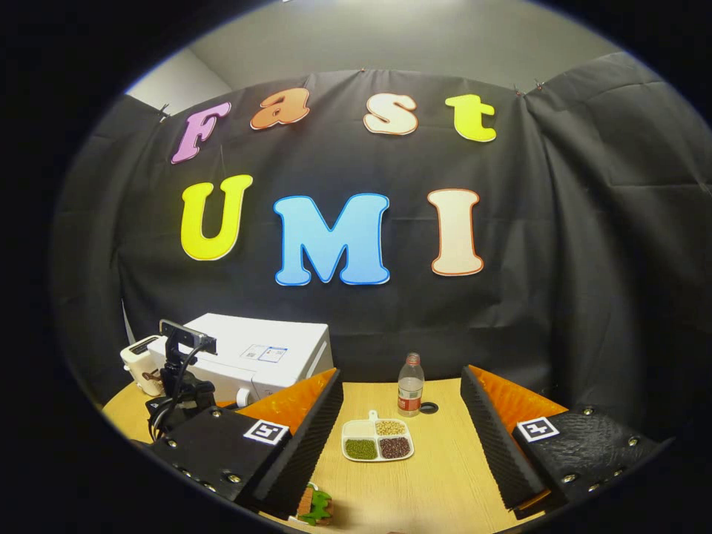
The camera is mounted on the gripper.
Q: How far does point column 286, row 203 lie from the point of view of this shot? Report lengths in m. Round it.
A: 0.67 meters
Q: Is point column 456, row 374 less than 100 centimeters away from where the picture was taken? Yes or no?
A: yes
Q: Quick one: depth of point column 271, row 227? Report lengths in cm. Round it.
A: 68 centimeters
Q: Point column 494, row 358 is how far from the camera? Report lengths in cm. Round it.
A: 63 centimeters
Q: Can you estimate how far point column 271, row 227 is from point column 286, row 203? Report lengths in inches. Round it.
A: 4 inches
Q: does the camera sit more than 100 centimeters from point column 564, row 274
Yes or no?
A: no
